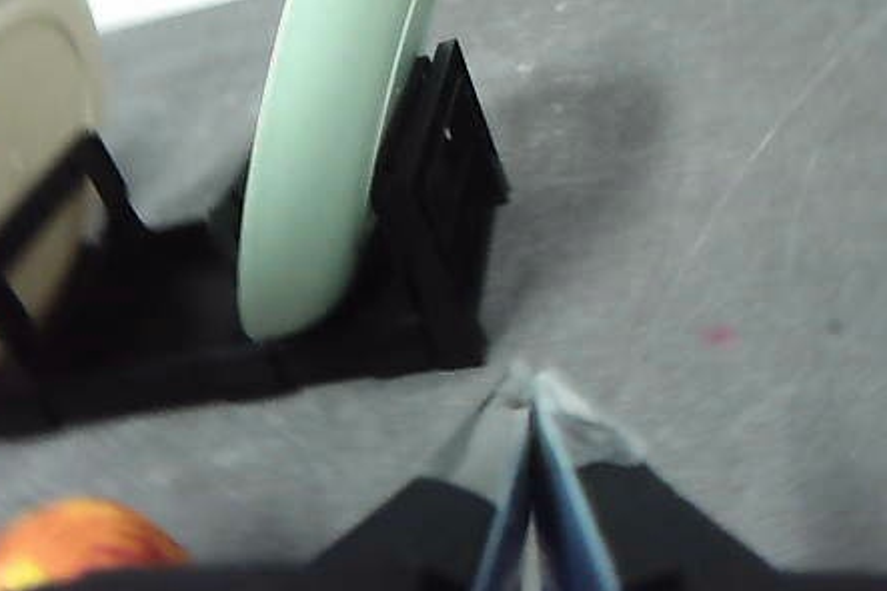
how do i move the hand so it points straight at the apple at [67, 539], left/right and up/down
No need to be exact. Answer: 11 centimetres left, 8 centimetres down
What's the approach-axis offset to the apple at [67, 539] from the fingertips? No need to be exact. Answer: 6 centimetres
